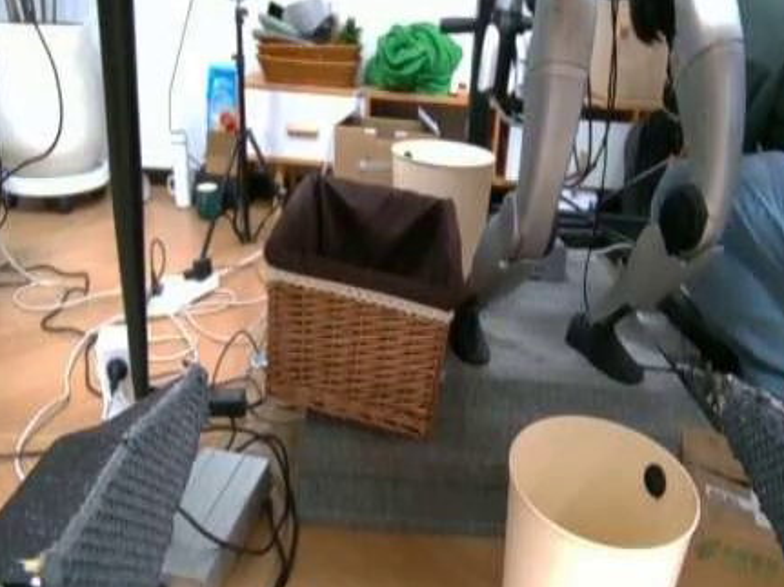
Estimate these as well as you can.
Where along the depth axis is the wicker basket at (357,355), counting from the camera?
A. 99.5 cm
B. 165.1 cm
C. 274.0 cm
A. 99.5 cm
